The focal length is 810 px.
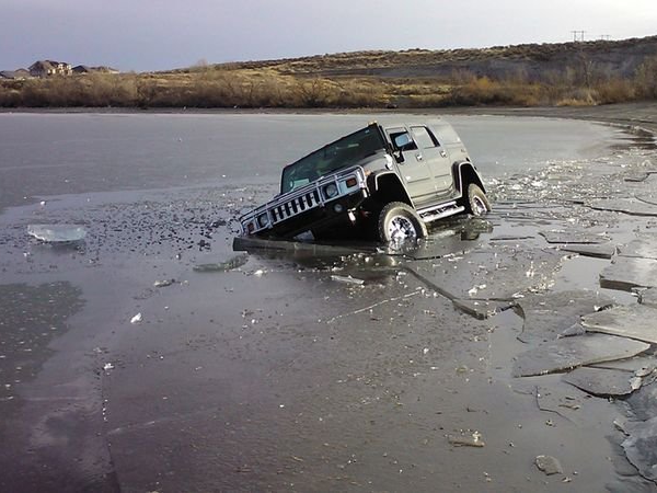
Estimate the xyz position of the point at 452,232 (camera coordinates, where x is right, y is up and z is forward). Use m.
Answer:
(1.86, 0.21, 12.05)

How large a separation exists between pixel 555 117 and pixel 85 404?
43.5 m

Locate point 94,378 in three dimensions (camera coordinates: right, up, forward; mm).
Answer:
(-1737, -981, 6046)

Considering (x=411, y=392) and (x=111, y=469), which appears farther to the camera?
(x=411, y=392)

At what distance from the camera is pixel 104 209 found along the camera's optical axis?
1464 cm

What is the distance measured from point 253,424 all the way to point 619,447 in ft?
7.17

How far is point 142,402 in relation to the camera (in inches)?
217

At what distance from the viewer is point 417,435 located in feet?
15.9

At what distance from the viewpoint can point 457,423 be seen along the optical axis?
4.98 m

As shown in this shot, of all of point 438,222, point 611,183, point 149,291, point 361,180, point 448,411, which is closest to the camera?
point 448,411

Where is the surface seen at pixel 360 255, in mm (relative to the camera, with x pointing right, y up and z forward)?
(413, -119, 10314)

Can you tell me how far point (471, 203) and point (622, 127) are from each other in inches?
1030

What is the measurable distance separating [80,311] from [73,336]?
2.70 feet

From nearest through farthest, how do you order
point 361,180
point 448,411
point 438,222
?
1. point 448,411
2. point 361,180
3. point 438,222

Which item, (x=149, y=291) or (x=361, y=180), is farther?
(x=361, y=180)

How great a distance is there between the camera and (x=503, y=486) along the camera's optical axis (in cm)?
416

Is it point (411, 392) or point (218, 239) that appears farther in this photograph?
point (218, 239)

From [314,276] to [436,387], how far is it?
3879 mm

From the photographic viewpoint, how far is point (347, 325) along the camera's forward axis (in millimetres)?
7228

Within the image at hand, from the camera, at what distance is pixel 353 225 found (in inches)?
426

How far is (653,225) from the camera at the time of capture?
1158 centimetres

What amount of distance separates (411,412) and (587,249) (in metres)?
5.72

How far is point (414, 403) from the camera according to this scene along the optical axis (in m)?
5.34
